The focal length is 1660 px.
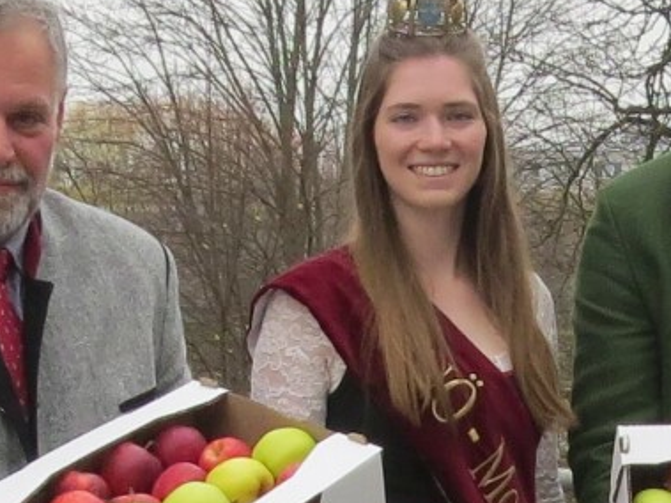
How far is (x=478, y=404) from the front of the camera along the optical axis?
304 centimetres

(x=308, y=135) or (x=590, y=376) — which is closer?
(x=590, y=376)

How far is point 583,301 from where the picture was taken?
3073 mm

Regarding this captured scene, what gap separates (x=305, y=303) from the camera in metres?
3.04

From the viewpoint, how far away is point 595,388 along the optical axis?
3.04 metres

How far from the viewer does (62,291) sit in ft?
9.52

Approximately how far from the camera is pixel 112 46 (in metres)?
22.0

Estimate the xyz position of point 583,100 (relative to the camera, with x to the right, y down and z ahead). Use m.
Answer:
(2.32, -1.42, 15.50)

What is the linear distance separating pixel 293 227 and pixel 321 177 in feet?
3.10

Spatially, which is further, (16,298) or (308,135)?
(308,135)

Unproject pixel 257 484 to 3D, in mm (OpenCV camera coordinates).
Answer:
(-111, 331, 2362)

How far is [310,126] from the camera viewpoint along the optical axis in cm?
2179

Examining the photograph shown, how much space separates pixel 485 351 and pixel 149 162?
61.9ft

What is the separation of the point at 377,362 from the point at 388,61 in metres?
0.61

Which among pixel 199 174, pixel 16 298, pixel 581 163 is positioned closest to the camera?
pixel 16 298

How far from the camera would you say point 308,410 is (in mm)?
2988

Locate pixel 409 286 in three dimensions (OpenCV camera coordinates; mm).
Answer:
(139, 64, 3086)

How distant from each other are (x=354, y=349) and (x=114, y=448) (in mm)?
659

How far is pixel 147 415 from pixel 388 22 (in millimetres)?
1130

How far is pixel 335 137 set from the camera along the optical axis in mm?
21992

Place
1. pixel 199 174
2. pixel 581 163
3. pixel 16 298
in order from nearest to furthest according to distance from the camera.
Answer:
pixel 16 298 < pixel 581 163 < pixel 199 174

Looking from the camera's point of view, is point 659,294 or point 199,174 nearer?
point 659,294

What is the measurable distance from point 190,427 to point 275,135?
1940 cm
